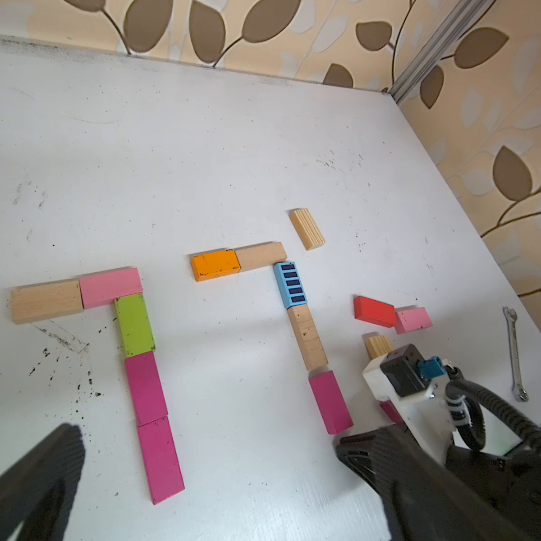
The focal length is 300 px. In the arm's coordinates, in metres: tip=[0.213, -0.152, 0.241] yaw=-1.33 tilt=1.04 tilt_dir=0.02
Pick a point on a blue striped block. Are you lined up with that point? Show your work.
Blue striped block: at (290, 285)
Spot straight below the gripper: (147, 451)
Error right in the image ≈ 0.161 m
Error up in the image ≈ 0.181 m
Image right, in the arm's axes = (cos(yaw), sin(yaw)) = (cos(-1.33), sin(-1.33)) = (0.238, -0.971)
Image up, in the arm's axes = (-sin(yaw), cos(yaw)) = (0.971, 0.238)
Move = error right × image right + error up × image up = 0.161 × (0.238, -0.971) + 0.181 × (0.971, 0.238) = (0.214, -0.113) m
Goal = tip + move = (0.213, -0.152) + (0.214, -0.113) = (0.427, -0.265) m
Length of the move = √(0.214² + (-0.113)²) = 0.242 m
Lined up (within 0.02 m)? 0.242 ≥ 0.02, so no
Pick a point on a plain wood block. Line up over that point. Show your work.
Plain wood block: at (308, 335)
Spot straight below the gripper: (147, 451)
Error right in the image ≈ 0.178 m
Error up in the image ≈ 0.118 m
Image right, in the arm's axes = (cos(yaw), sin(yaw)) = (cos(-1.33), sin(-1.33)) = (0.238, -0.971)
Image up, in the arm's axes = (-sin(yaw), cos(yaw)) = (0.971, 0.238)
Move = error right × image right + error up × image up = 0.178 × (0.238, -0.971) + 0.118 × (0.971, 0.238) = (0.157, -0.145) m
Goal = tip + move = (0.213, -0.152) + (0.157, -0.145) = (0.370, -0.297) m
Length of the move = √(0.157² + (-0.145)²) = 0.214 m
Lined up to begin with (within 0.02 m)? 0.214 ≥ 0.02, so no
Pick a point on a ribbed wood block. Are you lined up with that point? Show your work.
Ribbed wood block: at (308, 228)
Spot straight below the gripper: (147, 451)
Error right in the image ≈ 0.197 m
Error up in the image ≈ 0.272 m
Image right, in the arm's axes = (cos(yaw), sin(yaw)) = (cos(-1.33), sin(-1.33)) = (0.238, -0.971)
Image up, in the arm's axes = (-sin(yaw), cos(yaw)) = (0.971, 0.238)
Move = error right × image right + error up × image up = 0.197 × (0.238, -0.971) + 0.272 × (0.971, 0.238) = (0.311, -0.127) m
Goal = tip + move = (0.213, -0.152) + (0.311, -0.127) = (0.524, -0.279) m
Length of the move = √(0.311² + (-0.127)²) = 0.336 m
Lined up (within 0.02 m)? 0.336 ≥ 0.02, so no
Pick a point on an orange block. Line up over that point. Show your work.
Orange block: at (215, 264)
Spot straight below the gripper: (147, 451)
Error right in the image ≈ 0.055 m
Error up in the image ≈ 0.188 m
Image right, in the arm's axes = (cos(yaw), sin(yaw)) = (cos(-1.33), sin(-1.33)) = (0.238, -0.971)
Image up, in the arm's axes = (-sin(yaw), cos(yaw)) = (0.971, 0.238)
Move = error right × image right + error up × image up = 0.055 × (0.238, -0.971) + 0.188 × (0.971, 0.238) = (0.196, -0.009) m
Goal = tip + move = (0.213, -0.152) + (0.196, -0.009) = (0.409, -0.161) m
Length of the move = √(0.196² + (-0.009)²) = 0.196 m
Lined up to begin with (within 0.02 m)? 0.196 ≥ 0.02, so no
